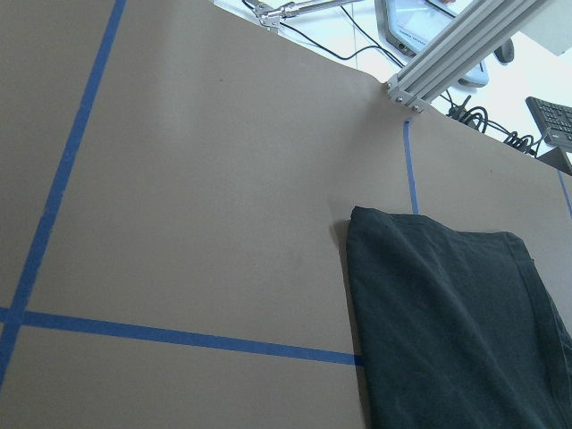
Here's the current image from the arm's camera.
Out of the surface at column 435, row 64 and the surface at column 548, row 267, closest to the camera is the surface at column 435, row 64.
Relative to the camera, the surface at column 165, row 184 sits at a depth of 0.382 m.
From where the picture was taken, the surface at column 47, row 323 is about 0.294 m away.
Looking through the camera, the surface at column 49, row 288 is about 0.303 m away.
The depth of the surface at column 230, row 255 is 0.385 m.
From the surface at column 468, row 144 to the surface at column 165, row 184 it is 0.505 m.
